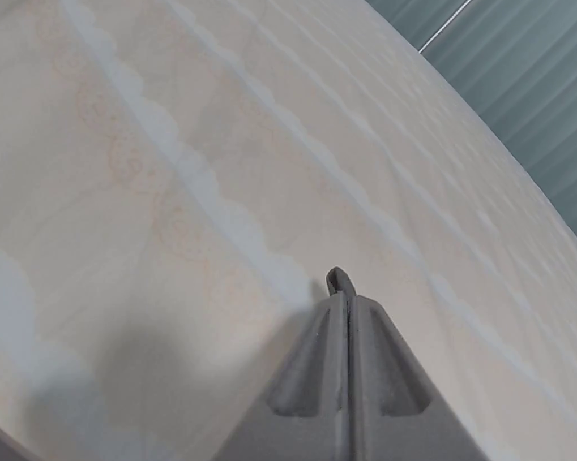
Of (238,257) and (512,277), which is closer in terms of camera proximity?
(238,257)

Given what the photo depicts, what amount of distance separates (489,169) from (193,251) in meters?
0.54

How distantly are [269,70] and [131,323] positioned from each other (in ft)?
0.58

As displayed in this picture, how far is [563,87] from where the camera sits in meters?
0.81

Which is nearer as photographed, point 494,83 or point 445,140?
point 445,140

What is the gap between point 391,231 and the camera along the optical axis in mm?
174

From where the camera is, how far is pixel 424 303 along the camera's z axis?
156mm

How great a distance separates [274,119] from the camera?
6.46 inches

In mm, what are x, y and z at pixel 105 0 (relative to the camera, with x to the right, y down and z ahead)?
(-116, -123, 126)

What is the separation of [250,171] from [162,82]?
0.205 ft

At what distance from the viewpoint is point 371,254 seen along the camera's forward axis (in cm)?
15.4

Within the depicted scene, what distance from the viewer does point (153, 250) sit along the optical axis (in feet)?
0.32

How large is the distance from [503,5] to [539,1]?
16.9 centimetres

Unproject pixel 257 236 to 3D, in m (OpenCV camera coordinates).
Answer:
(-0.013, 0.002, 0.121)

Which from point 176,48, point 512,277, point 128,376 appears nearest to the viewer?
point 128,376

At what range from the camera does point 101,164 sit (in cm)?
9.7

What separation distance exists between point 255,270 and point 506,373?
7.19 inches

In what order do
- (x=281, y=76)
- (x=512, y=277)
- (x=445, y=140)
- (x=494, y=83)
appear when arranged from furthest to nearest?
(x=494, y=83)
(x=445, y=140)
(x=512, y=277)
(x=281, y=76)

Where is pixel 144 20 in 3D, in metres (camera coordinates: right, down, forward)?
(-0.092, -0.116, 0.138)

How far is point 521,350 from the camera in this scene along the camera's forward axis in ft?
0.61

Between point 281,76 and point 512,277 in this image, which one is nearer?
point 281,76

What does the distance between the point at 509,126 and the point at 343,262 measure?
1.39 meters

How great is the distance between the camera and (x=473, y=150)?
445 millimetres
